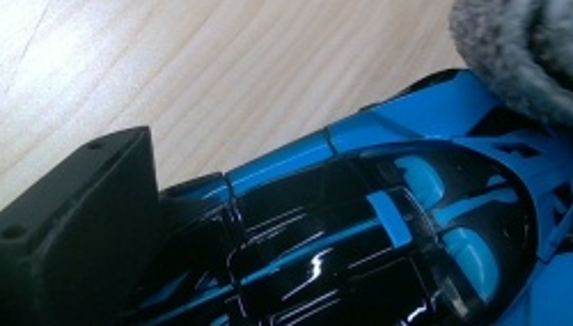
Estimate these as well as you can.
In terms of distance to the camera, between pixel column 310, row 171 and pixel column 232, row 276 the larger belongs to pixel column 310, row 171.
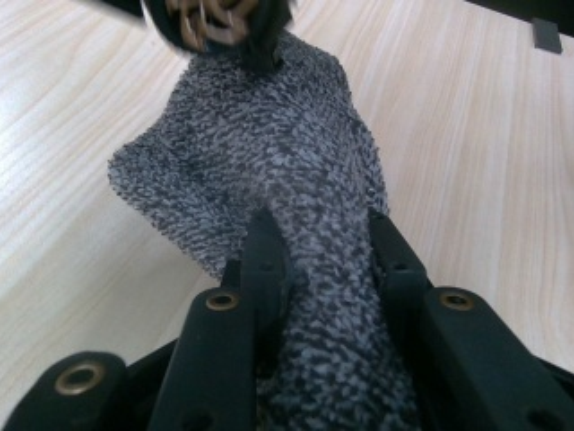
In terms of distance to the camera, between pixel column 445, row 56 and pixel column 221, row 70 the larger belongs to pixel column 445, row 56.
